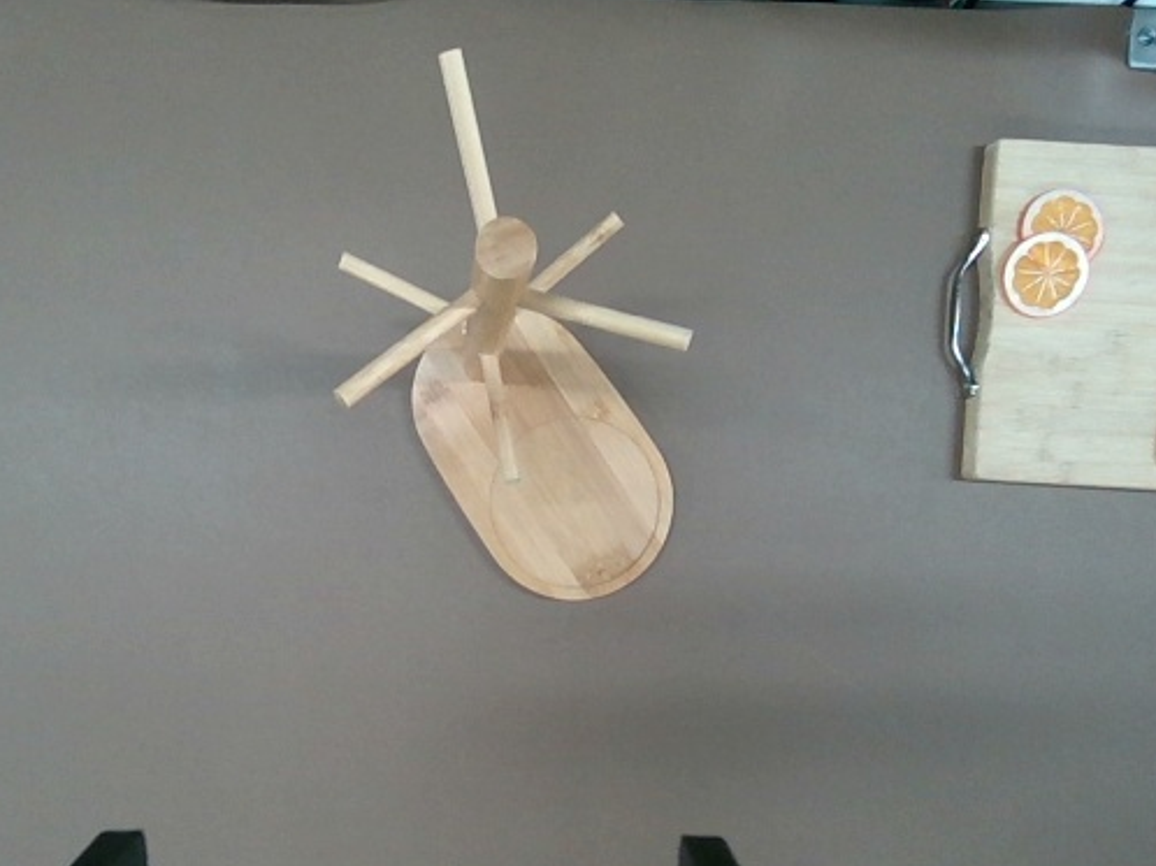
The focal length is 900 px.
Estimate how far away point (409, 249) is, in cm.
62.9
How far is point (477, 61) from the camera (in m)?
0.625
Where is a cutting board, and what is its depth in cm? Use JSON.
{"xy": [1068, 409], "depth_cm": 63.2}
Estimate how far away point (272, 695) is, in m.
0.640
